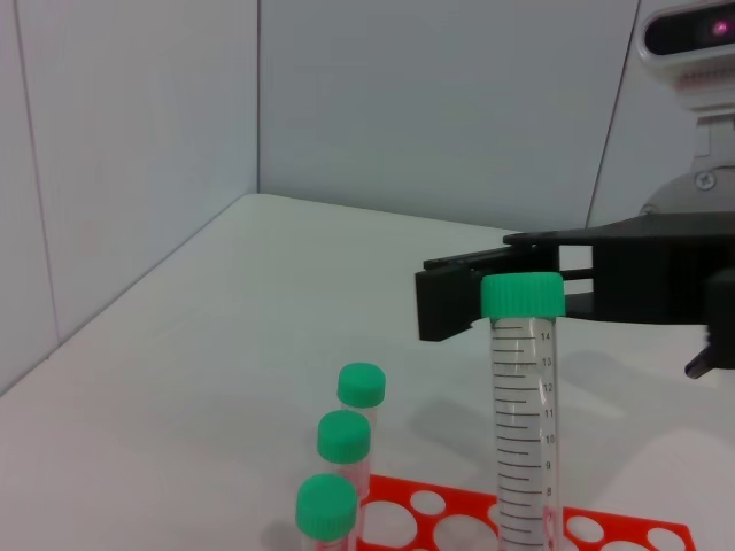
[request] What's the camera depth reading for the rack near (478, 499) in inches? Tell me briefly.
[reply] The rack near (478, 499) lies at roughly 13.0 inches from the camera.
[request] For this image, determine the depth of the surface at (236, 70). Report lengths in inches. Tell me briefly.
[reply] The surface at (236, 70) has a depth from the camera of 27.6 inches.
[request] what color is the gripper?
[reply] The gripper is black.
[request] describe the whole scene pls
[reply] A clear graduated tube with a green cap stands upright at a black gripper, over a red rack with round holes. Three more green-capped tubes are lined up to the left of it. The work surface is white with plain pale panels behind it, and part of a white device with a dark lens window shows at the top right.
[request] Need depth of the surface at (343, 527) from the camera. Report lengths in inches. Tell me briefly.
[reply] In this image, the depth of the surface at (343, 527) is roughly 9.1 inches.
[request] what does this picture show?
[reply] A robot gripper is at a capped, graduated tube above a rack, with more capped tubes standing nearby.
